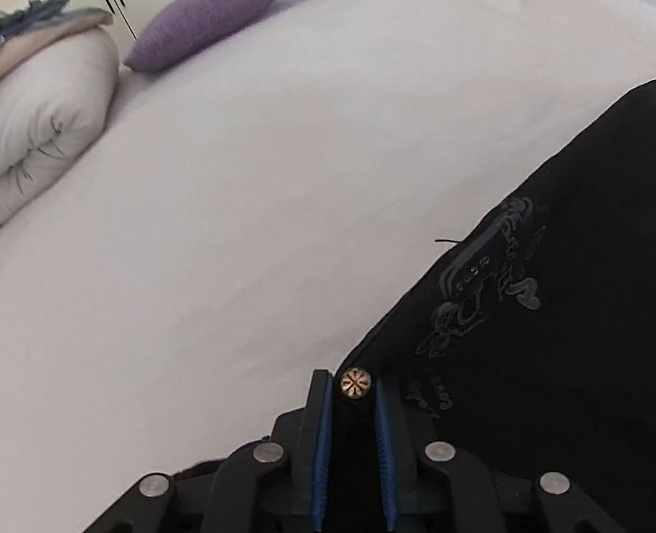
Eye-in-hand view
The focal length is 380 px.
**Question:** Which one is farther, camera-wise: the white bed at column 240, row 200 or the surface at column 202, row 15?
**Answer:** the surface at column 202, row 15

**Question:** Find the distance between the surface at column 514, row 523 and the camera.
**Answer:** approximately 5.8 cm

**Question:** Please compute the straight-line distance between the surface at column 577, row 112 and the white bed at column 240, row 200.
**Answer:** approximately 27.2 cm

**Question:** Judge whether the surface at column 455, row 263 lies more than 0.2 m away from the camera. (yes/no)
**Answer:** no

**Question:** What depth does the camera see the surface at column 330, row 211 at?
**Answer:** approximately 24.5 cm

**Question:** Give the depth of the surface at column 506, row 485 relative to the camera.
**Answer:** approximately 6.6 cm

